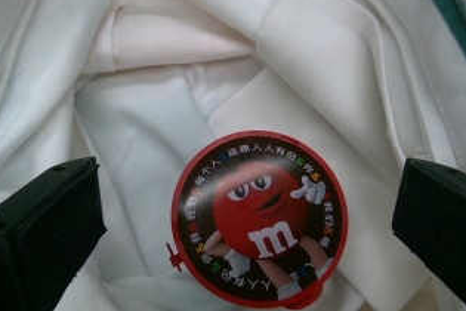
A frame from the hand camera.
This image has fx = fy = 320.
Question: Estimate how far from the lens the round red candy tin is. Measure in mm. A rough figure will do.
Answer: Estimated at 114 mm.

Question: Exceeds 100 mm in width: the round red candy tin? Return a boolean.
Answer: false

